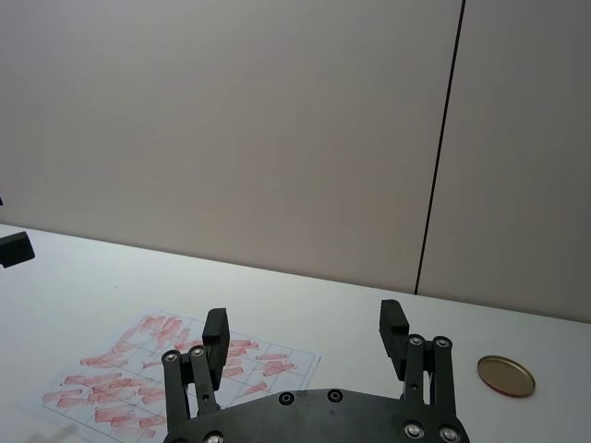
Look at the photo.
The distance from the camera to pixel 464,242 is 23.6 in.
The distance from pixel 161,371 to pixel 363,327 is 11.4 in.
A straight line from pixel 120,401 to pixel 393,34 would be 24.2 in long.
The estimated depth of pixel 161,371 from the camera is 18.4 in.
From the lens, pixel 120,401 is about 17.0 in away.
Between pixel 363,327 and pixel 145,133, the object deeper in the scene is pixel 145,133.
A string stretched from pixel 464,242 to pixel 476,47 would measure 11.7 in.
